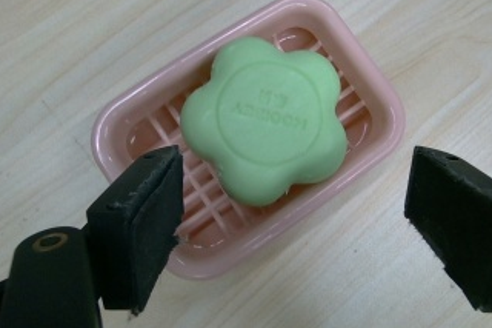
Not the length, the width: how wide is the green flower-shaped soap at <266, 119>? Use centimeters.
6.1

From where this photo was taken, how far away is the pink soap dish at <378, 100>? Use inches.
5.9

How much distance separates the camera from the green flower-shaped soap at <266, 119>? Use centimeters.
12.1

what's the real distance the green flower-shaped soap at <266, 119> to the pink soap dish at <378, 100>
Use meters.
0.060

